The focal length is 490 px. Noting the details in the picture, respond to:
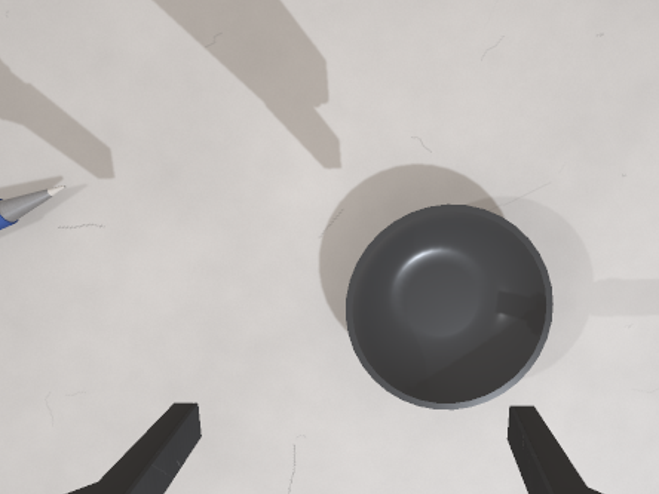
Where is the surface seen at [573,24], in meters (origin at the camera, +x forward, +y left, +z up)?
(0.219, -0.112, 0.102)

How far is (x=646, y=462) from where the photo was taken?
0.232 meters

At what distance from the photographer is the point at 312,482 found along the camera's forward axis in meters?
0.243

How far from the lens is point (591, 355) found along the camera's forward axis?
23.0 centimetres

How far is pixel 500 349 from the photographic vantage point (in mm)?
220

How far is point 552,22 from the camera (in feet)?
0.720

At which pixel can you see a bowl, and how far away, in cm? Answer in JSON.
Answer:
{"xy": [448, 307], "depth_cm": 22.8}

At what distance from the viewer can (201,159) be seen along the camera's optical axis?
23.4 cm

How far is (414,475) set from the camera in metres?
0.240

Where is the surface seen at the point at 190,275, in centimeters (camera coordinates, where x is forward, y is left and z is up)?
(23.8, 6.4, -1.4)

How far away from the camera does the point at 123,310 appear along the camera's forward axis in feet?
0.792
